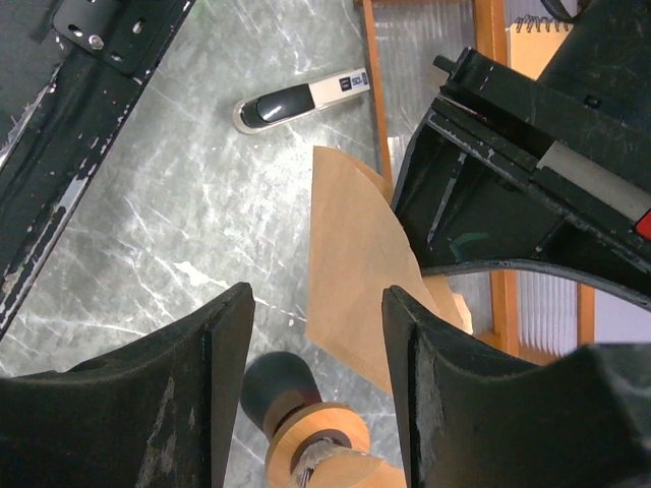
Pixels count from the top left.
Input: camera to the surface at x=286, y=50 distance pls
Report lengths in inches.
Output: About 16.8 inches
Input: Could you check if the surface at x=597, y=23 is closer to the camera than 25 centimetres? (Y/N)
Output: Y
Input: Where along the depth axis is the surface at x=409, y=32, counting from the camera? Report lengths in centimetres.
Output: About 48.6 centimetres
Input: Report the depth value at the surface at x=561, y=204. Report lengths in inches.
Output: About 4.4 inches
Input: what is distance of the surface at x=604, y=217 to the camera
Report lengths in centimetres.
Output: About 10.0 centimetres
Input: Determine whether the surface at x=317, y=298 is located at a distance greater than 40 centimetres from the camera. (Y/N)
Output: N
